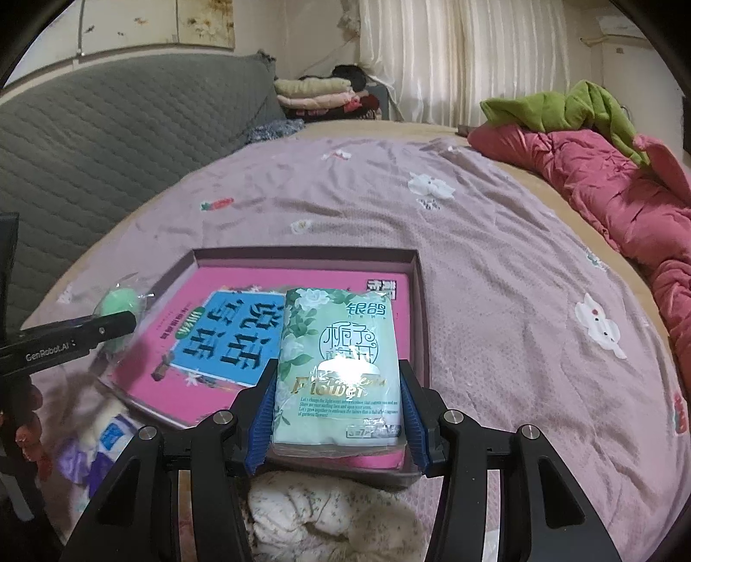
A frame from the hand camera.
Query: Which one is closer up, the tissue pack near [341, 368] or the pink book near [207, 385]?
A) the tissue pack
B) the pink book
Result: A
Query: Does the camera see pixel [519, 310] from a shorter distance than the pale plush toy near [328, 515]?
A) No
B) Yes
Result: A
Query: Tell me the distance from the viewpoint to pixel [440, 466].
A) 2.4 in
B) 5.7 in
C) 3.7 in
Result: A
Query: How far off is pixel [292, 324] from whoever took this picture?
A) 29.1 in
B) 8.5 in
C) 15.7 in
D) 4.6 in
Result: D
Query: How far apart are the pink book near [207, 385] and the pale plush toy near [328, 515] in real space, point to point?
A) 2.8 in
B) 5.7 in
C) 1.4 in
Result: B
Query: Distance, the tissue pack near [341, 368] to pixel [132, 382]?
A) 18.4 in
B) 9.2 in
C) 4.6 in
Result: B
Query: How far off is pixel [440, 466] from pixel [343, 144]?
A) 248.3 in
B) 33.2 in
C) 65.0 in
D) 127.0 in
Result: B
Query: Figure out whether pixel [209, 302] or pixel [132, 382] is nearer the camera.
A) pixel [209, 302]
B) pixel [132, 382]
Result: B
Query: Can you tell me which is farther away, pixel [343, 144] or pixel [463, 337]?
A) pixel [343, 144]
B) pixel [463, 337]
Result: A
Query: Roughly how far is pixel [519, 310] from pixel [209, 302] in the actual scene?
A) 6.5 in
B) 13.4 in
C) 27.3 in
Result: B
